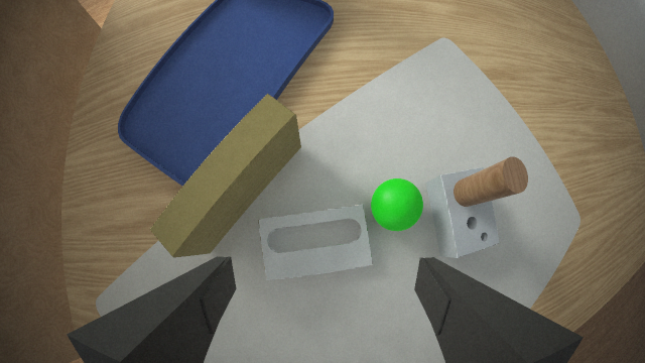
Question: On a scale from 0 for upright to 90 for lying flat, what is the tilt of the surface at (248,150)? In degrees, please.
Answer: 90

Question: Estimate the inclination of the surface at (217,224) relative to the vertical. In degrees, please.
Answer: 0

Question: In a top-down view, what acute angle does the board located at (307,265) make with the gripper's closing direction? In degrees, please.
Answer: 9

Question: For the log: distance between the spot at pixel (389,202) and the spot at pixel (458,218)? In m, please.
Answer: 0.064

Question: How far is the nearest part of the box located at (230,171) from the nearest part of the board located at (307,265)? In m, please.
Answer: 0.015

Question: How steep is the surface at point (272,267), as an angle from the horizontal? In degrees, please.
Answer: 0

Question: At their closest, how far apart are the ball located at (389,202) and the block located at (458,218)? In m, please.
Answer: 0.019

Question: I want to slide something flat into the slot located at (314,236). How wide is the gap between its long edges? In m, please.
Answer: 0.020

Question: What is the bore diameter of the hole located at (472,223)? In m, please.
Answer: 0.011

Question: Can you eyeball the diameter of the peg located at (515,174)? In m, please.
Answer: 0.024

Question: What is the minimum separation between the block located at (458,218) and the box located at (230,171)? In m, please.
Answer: 0.120

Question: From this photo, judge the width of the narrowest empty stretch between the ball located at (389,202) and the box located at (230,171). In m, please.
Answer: 0.075

